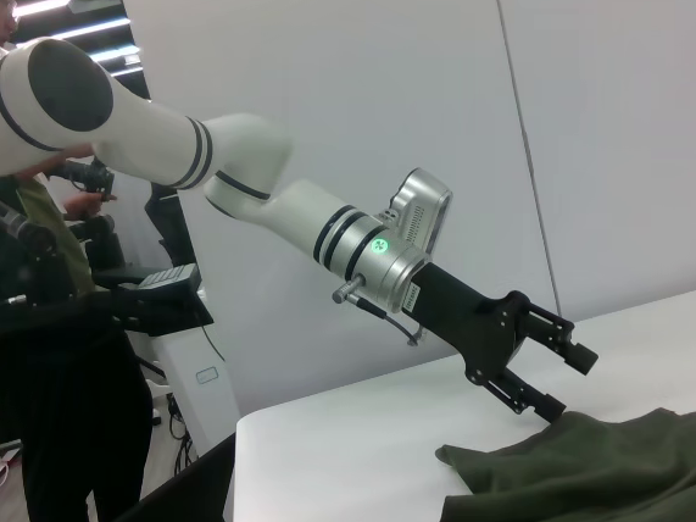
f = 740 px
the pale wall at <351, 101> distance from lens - 82.5 centimeters.
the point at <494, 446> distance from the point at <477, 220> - 33.7 centimeters.
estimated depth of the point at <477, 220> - 86.1 centimeters.
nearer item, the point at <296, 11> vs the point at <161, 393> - The point at <296, 11>.
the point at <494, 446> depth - 59.0 centimeters.
